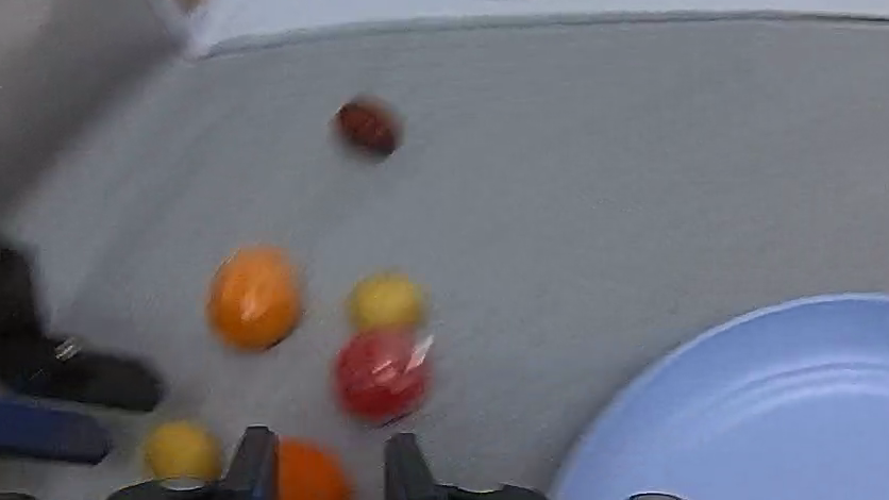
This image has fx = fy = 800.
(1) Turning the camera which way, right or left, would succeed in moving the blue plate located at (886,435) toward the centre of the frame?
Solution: right
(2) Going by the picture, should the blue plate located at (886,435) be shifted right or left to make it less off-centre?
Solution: left
